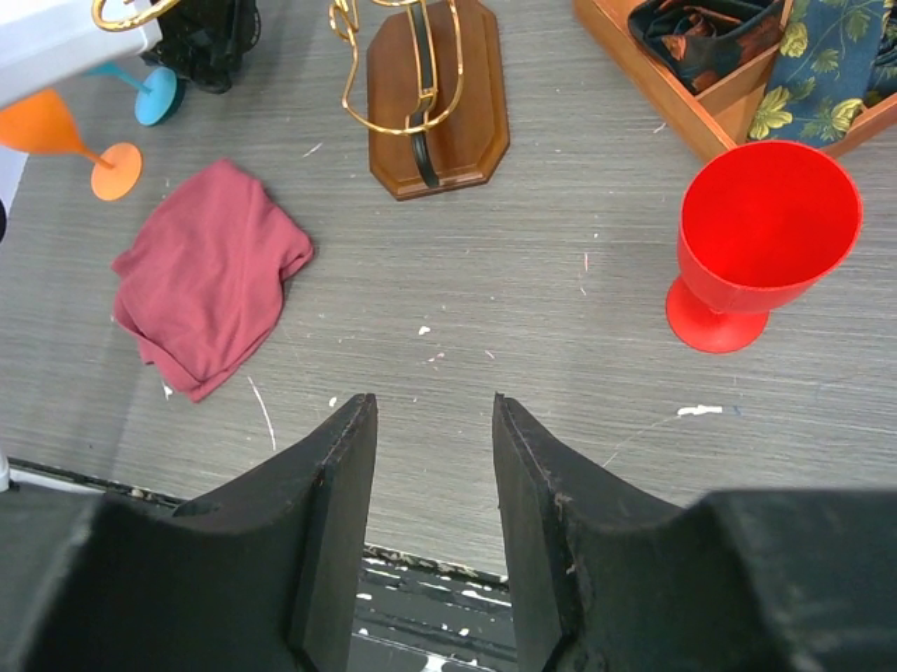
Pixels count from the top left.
the red cup width (millimetres)	80
straight-line distance the compartmented wooden tray seen at (711, 119) to the red cup seen at (774, 209) (millimetres)	128
farthest of the red cup and the compartmented wooden tray	compartmented wooden tray
